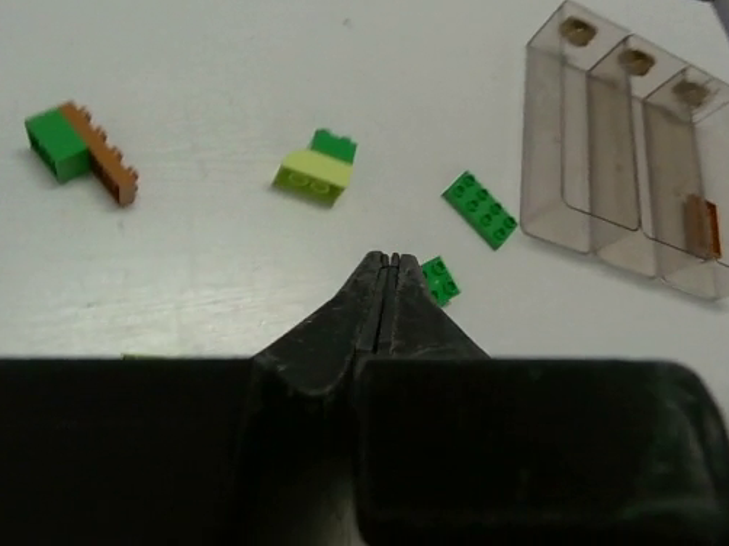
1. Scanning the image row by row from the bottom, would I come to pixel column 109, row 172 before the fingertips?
no
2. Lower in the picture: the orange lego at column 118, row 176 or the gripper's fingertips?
the gripper's fingertips
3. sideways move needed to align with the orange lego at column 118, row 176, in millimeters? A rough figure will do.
left 170
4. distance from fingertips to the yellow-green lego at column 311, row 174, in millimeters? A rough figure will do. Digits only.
250
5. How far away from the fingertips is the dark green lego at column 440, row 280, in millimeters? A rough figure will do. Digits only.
267
